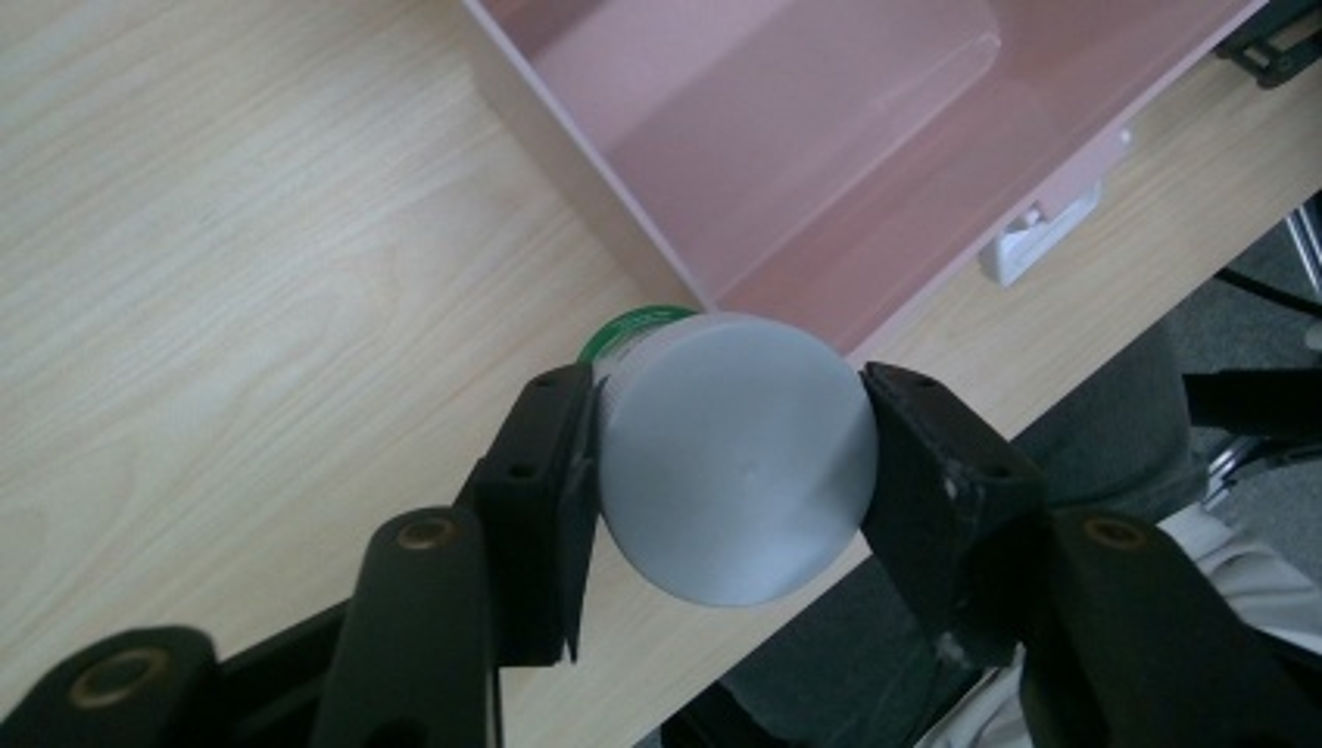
| the small grey-capped cylindrical jar at (734, 459) grasp width | 3.8 cm. |
